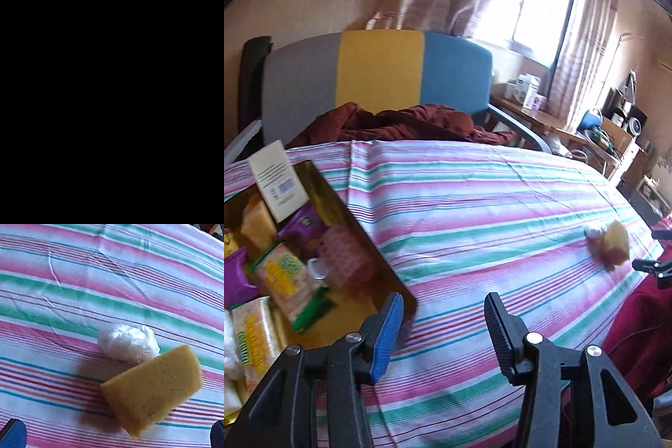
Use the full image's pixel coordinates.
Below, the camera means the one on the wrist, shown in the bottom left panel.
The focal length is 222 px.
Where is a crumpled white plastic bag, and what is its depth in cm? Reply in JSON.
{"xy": [128, 341], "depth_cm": 19.3}
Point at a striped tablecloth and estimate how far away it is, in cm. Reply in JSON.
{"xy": [47, 273], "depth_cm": 24.5}
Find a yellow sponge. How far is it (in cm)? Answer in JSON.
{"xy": [152, 388], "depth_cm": 17.3}
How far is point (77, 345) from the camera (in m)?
0.22
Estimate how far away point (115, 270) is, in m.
0.28
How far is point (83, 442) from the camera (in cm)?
18.1
